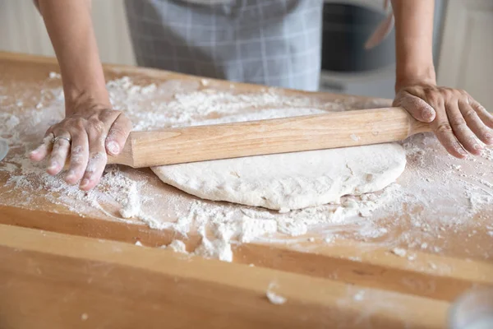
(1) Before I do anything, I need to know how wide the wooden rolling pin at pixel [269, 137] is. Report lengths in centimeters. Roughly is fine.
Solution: 4 cm
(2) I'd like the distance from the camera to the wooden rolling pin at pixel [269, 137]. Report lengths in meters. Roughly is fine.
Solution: 0.94 m
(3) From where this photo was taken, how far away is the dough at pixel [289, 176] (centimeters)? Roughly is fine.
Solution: 91 cm
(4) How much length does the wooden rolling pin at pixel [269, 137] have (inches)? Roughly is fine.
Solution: 16 in
